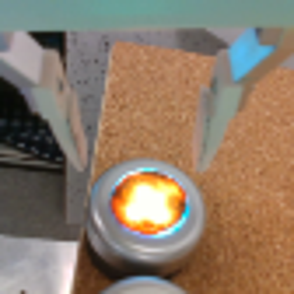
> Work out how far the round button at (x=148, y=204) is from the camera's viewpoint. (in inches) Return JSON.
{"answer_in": 7.9}
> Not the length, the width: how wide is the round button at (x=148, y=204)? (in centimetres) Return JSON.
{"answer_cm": 6.4}
